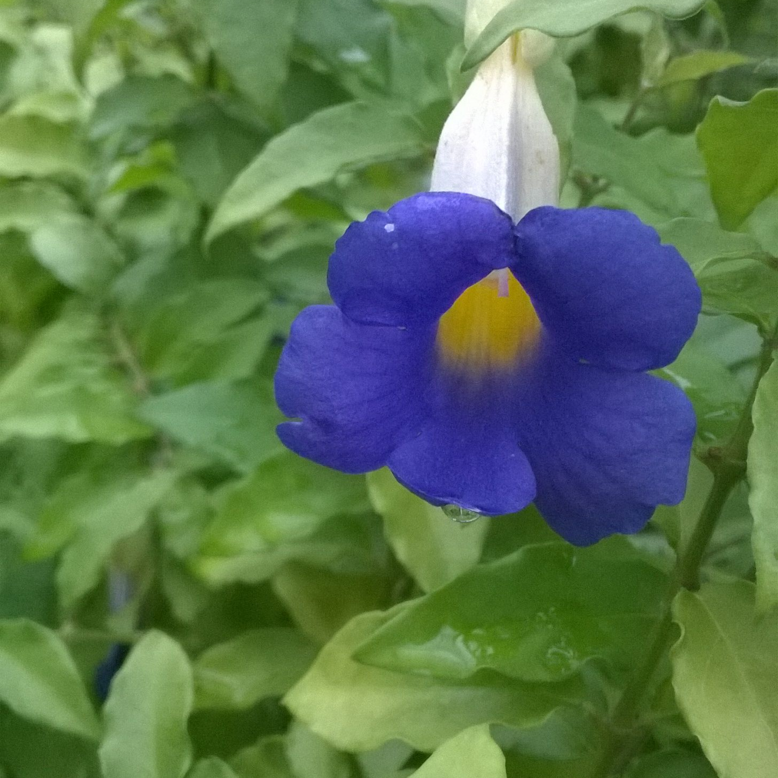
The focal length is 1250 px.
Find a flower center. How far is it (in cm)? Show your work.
Pixel: (489, 326)
Opposite edges: (445, 363), (526, 292)
Span in pixels = √((526 - 445)² + (363 - 292)²) = 108 px
True span ≈ 1.1 cm
Distance from the camera = focal length · true span / span in pixels = 1250 · 1.1 / 108 = 12.7 cm
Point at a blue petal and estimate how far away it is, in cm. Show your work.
Pixel: (602, 446)
Opposite edges: (541, 354), (649, 517)
Span in pixels = √((649 - 541)² + (517 - 354)²) = 196 px
True span ≈ 1.8 cm
Distance from the camera = focal length · true span / span in pixels = 1250 · 1.8 / 196 = 11.5 cm
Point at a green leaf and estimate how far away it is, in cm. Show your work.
Pixel: (527, 619)
Opposite edges: (355, 653), (663, 588)
Span in pixels = √((663 - 355)² + (653 - 588)²) = 315 px
True span ≈ 3.5 cm
Distance from the camera = focal length · true span / span in pixels = 1250 · 3.5 / 315 = 13.9 cm
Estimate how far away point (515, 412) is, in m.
0.126
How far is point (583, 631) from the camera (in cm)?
14.1
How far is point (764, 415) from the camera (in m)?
0.117
